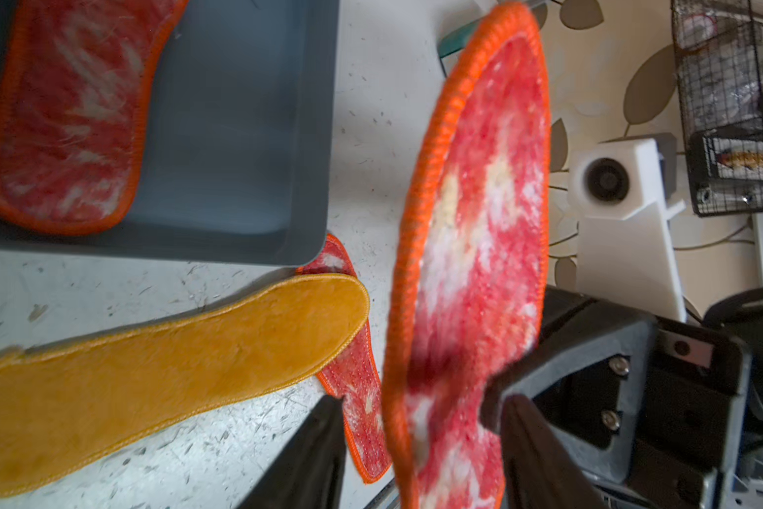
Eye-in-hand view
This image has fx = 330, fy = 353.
Input: Moving forward 8 cm along where it's aimed, does the hand stay short of the yellow insole?
Output: Nope.
Input: How much lateral travel brings the tool tip in line with the yellow insole?
Output: Left 18.5 cm.
Input: Is the orange edging seen at (510, 22) still farther away than 2 cm along the line the tool tip is pointing?
Output: Yep.
Input: Would the tool's pointing direction hit within 5 cm of the orange edging seen at (510, 22)?
Output: Nope.
